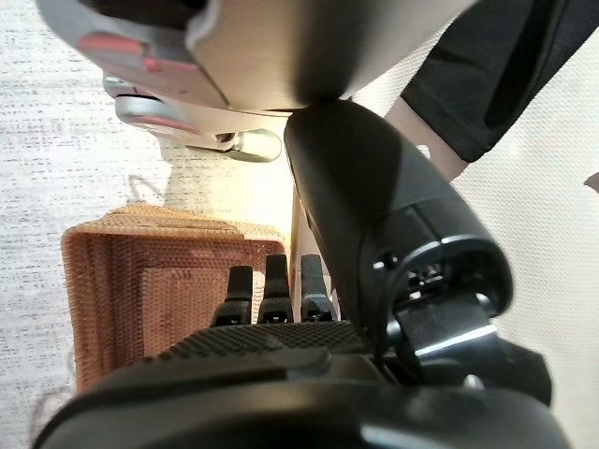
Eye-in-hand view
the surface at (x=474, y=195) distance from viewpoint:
28 centimetres
